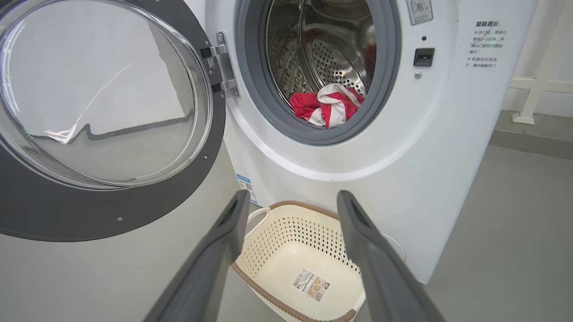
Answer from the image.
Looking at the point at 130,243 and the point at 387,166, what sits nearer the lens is the point at 387,166.
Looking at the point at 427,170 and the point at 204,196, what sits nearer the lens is the point at 427,170.
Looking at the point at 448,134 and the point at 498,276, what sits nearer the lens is the point at 448,134.
